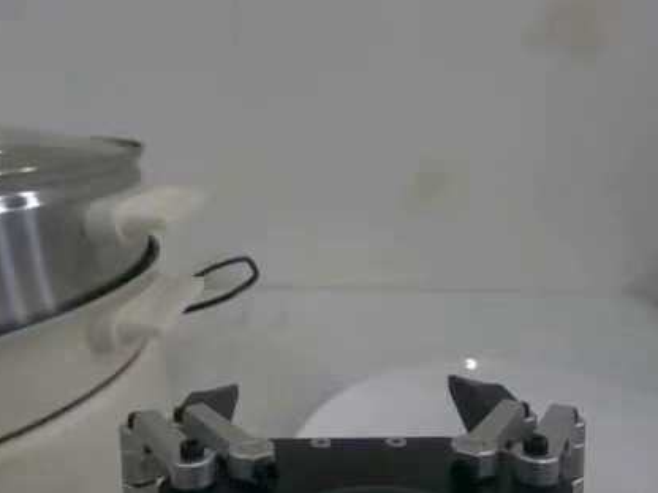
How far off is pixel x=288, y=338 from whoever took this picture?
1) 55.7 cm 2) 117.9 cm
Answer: 1) 55.7 cm
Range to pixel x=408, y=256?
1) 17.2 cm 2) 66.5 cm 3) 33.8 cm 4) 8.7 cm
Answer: 2) 66.5 cm
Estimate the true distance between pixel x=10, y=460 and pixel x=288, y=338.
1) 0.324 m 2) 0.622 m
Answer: 1) 0.324 m
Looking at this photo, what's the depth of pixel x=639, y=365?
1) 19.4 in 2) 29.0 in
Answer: 1) 19.4 in
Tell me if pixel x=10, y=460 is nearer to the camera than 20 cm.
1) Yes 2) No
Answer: 2) No
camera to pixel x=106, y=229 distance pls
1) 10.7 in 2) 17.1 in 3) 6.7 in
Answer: 1) 10.7 in
